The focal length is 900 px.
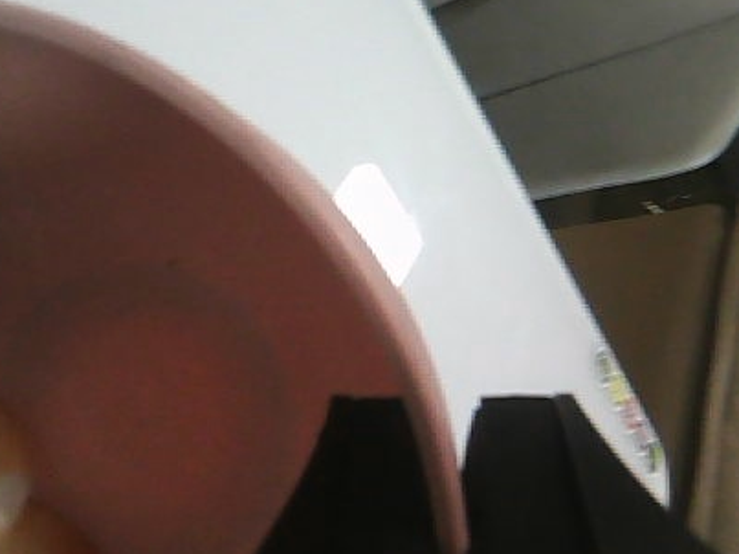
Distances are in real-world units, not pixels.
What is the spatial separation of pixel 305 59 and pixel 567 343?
326mm

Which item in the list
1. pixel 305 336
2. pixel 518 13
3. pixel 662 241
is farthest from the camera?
pixel 662 241

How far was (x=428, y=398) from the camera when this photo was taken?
0.342 ft

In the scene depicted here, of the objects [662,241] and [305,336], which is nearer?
[305,336]

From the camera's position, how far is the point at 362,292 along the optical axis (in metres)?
0.134

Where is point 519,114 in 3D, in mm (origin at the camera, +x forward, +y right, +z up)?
(1044, 177, 191)

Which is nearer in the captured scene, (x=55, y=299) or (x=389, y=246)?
(x=55, y=299)

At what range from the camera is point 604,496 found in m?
0.090

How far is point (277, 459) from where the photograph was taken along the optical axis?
0.164 metres

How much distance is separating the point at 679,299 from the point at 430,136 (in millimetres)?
1013

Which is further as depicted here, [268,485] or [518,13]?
[518,13]

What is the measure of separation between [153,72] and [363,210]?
14.17 inches

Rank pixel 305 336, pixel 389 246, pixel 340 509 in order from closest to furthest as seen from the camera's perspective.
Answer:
pixel 340 509, pixel 305 336, pixel 389 246

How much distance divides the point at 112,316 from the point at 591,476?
0.103 meters

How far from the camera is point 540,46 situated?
1.019 meters

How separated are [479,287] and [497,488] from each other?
0.488 meters

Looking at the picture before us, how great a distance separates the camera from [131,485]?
0.175 metres

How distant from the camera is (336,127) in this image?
0.477 m

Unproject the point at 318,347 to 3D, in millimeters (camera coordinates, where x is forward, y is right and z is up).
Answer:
(156, -9, -12)

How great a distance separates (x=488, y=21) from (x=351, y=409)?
98.1 cm

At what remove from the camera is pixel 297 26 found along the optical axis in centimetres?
46.1

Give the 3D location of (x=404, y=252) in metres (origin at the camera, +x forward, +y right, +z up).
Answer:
(0.516, 0.020, 0.014)

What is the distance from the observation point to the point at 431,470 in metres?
0.097
